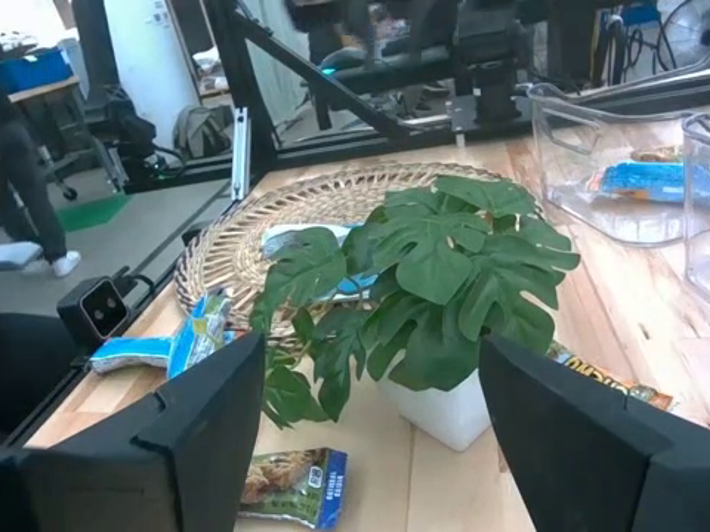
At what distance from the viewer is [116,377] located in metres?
0.380

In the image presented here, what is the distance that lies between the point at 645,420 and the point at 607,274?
34.2 cm

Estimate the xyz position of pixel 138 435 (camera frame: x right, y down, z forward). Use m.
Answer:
(-0.028, 0.022, 0.059)

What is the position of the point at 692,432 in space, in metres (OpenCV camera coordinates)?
(0.045, 0.022, 0.066)

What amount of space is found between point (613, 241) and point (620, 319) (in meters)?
0.107

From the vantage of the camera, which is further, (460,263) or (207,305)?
(207,305)

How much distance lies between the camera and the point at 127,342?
1.261 ft

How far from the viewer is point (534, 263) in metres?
0.199

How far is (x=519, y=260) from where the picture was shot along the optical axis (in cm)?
19.9

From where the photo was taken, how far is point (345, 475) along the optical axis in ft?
0.839

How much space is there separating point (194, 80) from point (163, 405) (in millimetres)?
4313

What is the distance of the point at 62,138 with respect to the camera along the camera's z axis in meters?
3.463

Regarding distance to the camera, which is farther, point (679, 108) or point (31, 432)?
point (679, 108)

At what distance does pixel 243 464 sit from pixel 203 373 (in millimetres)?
20

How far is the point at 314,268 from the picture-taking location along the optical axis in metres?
0.217

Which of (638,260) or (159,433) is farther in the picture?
(638,260)

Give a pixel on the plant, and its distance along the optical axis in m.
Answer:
(423,296), 0.184 m

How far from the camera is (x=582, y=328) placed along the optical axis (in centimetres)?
33.0
